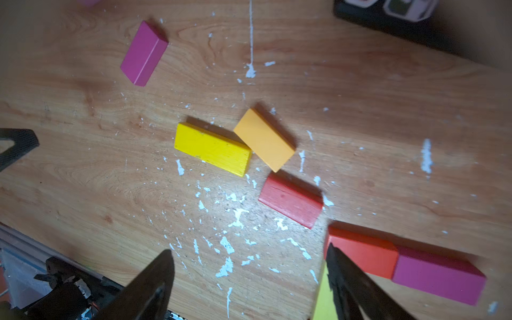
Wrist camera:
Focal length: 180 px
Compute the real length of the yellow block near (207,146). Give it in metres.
approx. 0.092 m
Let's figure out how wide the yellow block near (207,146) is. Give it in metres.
approx. 0.032 m
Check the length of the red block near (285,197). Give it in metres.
approx. 0.061 m
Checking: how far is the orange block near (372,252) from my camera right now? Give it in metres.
approx. 0.167 m
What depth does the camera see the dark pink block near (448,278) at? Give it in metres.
approx. 0.152 m
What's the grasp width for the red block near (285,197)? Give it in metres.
approx. 0.031 m
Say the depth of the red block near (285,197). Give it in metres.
approx. 0.184 m
